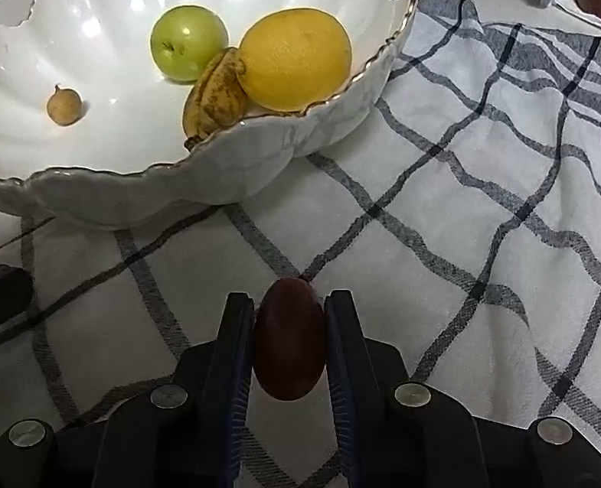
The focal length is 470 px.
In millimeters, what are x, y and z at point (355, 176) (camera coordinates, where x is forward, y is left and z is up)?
(223, -26, 32)

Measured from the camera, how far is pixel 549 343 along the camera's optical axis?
15.5 centimetres

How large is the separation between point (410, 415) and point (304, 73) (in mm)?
178

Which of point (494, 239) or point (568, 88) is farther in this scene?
point (568, 88)

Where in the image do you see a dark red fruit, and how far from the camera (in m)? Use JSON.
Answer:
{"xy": [290, 339], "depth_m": 0.110}

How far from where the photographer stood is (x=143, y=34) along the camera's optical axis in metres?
0.320

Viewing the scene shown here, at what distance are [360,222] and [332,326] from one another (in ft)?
0.343

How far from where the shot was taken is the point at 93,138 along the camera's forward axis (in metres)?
0.256

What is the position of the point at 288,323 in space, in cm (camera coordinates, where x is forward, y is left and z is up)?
(11.2, 0.3, -1.9)

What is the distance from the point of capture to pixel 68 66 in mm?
299

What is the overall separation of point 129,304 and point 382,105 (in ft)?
0.569

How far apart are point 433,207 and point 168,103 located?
168 millimetres

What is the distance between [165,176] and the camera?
14.9 cm

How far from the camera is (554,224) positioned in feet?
0.625

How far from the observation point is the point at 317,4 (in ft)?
0.961

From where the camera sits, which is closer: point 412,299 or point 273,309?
point 273,309

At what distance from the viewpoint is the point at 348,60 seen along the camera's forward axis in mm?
224

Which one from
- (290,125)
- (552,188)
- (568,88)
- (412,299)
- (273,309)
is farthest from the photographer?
(568,88)
